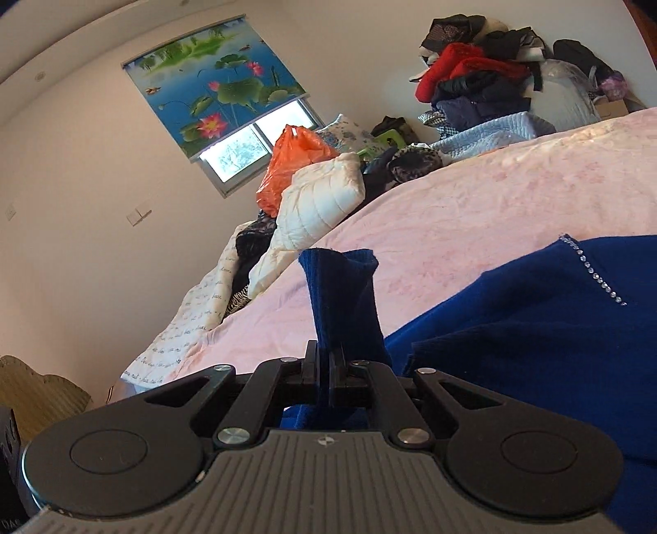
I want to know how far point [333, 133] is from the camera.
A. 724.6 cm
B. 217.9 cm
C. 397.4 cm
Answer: B
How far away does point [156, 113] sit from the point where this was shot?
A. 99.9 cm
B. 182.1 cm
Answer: B
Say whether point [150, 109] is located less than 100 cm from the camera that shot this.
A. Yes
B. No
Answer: B
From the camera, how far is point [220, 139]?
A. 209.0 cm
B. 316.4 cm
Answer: A
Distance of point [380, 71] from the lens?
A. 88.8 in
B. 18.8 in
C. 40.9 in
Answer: A
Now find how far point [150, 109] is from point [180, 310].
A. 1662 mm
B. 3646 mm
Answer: A
